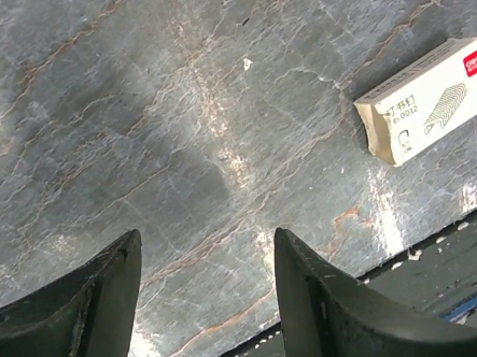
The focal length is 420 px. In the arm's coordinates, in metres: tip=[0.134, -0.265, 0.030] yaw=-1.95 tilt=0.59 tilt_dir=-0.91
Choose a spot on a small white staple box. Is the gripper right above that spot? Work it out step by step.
Small white staple box: pixel (446, 87)
Where the gripper would land: (188, 217)
Offset right in the image ≈ 0.102 m
Offset up in the image ≈ 0.050 m
Image right, in the arm's axes = (cos(yaw), sin(yaw)) = (cos(-1.95), sin(-1.95)) = (-0.370, -0.929)
Image up, in the arm's axes = (-sin(yaw), cos(yaw)) = (0.929, -0.370)
Move = offset right * image right + offset up * image up = 0.102 * (-0.370, -0.929) + 0.050 * (0.929, -0.370) = (0.009, -0.113) m
Target = tip + move = (0.134, -0.265) + (0.009, -0.113) = (0.143, -0.378) m
Length of the move = sqrt(0.009^2 + (-0.113)^2) = 0.113 m
Lined up (within 0.02 m)? 0.113 >= 0.02, so no
